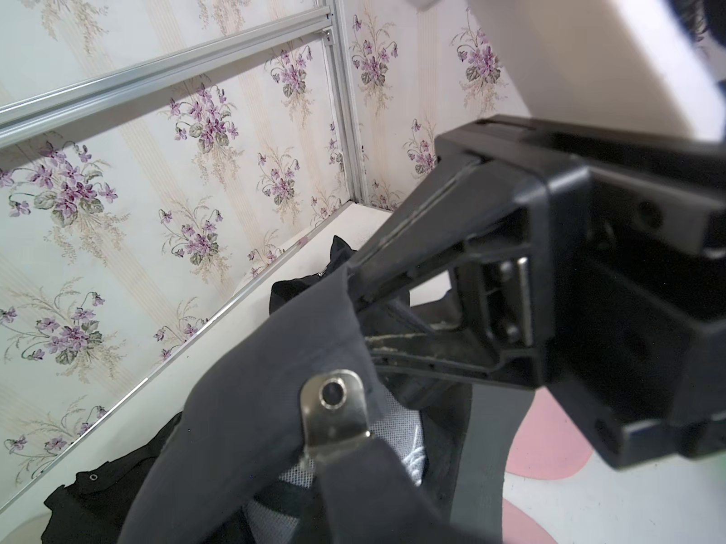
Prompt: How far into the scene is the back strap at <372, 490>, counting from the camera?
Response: about 5.9 centimeters

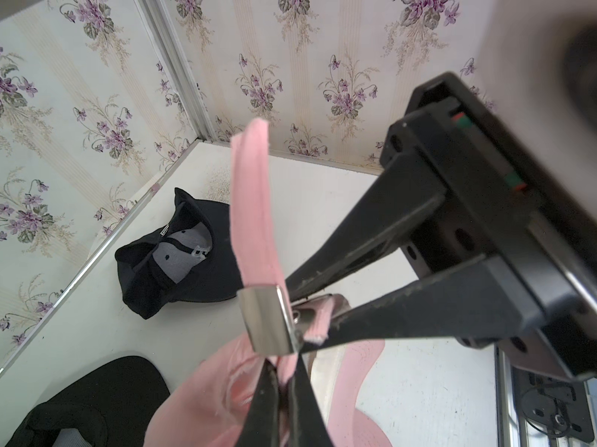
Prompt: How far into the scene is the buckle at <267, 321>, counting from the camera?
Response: about 8.0 centimeters

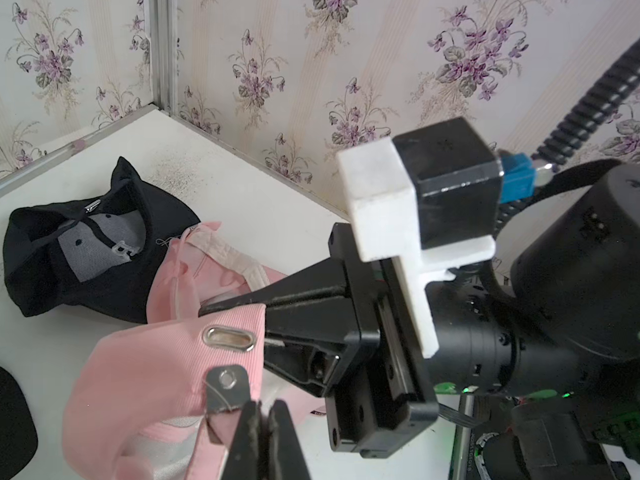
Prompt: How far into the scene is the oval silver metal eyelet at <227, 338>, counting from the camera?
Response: about 15.9 centimeters

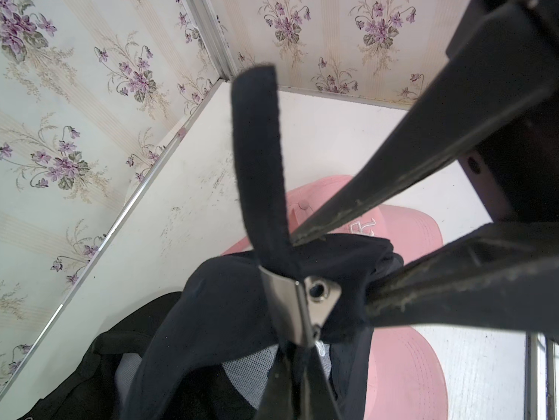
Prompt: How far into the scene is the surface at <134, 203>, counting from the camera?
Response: about 58.8 centimeters

